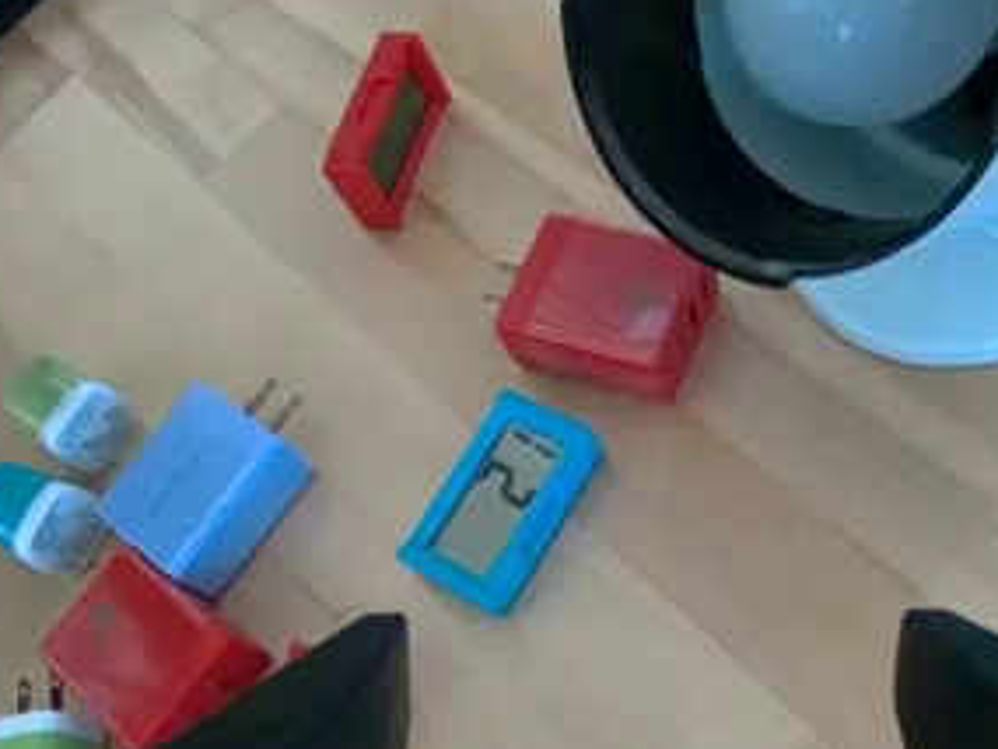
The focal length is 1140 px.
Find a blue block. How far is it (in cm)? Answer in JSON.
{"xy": [218, 474], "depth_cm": 36.4}
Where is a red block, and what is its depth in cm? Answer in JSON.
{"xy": [614, 299], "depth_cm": 34.7}
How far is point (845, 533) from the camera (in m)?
0.326
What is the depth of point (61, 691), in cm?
36.6
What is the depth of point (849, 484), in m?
0.331
